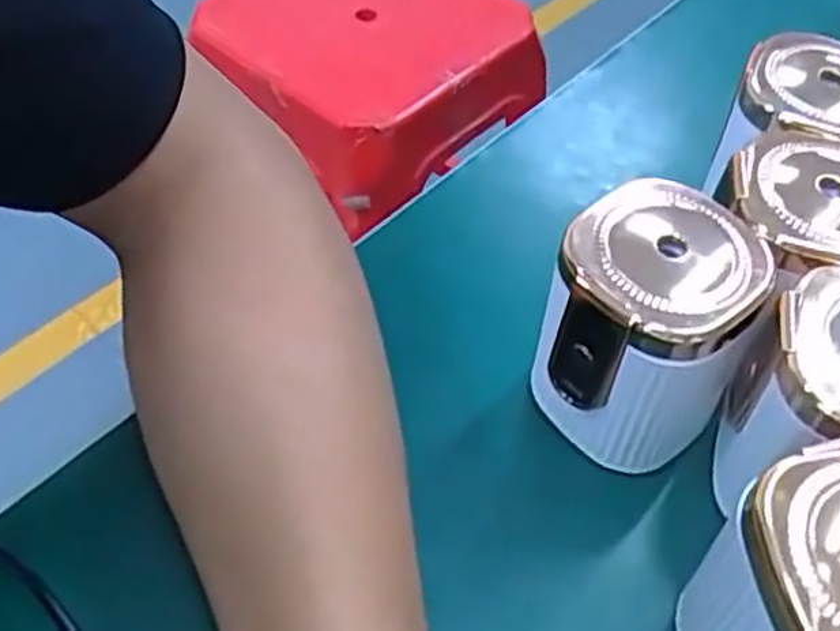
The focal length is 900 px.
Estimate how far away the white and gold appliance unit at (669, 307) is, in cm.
27.5
